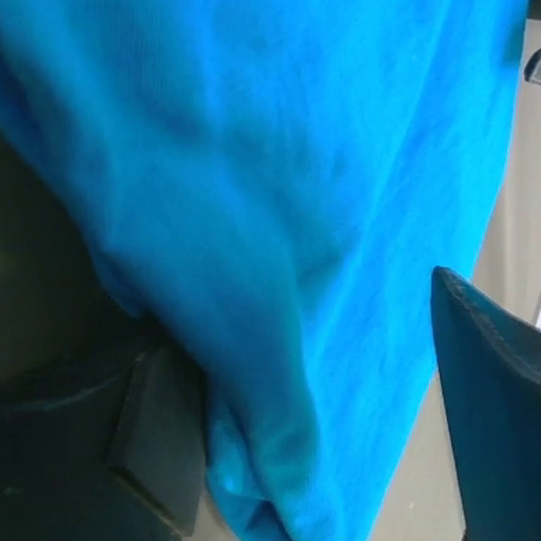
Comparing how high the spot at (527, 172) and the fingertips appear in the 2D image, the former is higher.
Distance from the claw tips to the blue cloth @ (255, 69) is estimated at 6.3 cm.
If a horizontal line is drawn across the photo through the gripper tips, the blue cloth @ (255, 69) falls above it.
